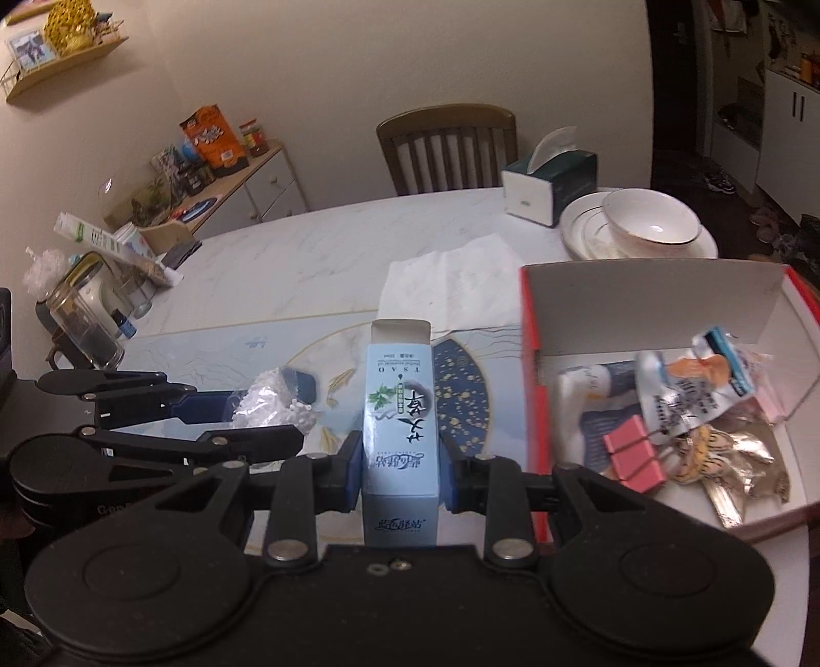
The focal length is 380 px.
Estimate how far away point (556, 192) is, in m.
0.453
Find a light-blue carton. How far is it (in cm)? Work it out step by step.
Location: (401, 411)
Edges: (363, 433), (437, 433)
Size in pixels = 437 - 363 = 74 px
Actual size ~ 2.7 cm
Depth = focal length * actual size / size in pixels = 380 * 2.7 / 74 = 13.9 cm
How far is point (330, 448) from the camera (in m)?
0.342
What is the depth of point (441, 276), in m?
0.466
